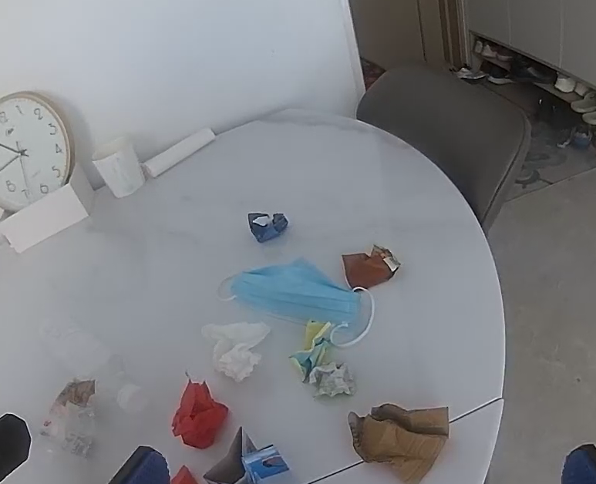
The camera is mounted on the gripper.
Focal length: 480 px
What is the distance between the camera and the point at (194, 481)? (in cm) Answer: 42.0
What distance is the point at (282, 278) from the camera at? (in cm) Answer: 53.6
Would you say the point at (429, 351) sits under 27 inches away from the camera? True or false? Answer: true
